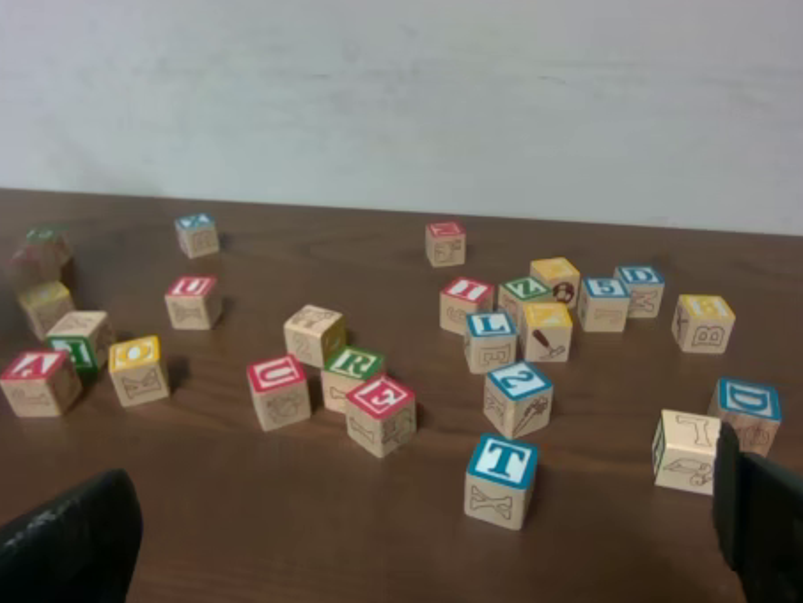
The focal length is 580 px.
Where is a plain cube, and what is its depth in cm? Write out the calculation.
Pixel: (685, 438)
Endpoints: (679, 488), (690, 414)
Size in pixels = sqrt((690 - 679)^2 + (488 - 414)^2) = 75 px
Actual size: about 3.9 cm
Distance from the camera = focal length * actual size / size in pixels = 580 * 3.9 / 75 = 30.2 cm
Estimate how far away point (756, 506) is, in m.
0.086
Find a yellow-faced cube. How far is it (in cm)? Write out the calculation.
Pixel: (704, 316)
Endpoints: (701, 351), (705, 296)
Size in pixels = sqrt((705 - 701)^2 + (351 - 296)^2) = 55 px
Actual size: about 3.9 cm
Distance from the camera = focal length * actual size / size in pixels = 580 * 3.9 / 55 = 41.1 cm
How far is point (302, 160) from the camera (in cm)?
62.7
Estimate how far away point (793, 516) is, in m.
0.078
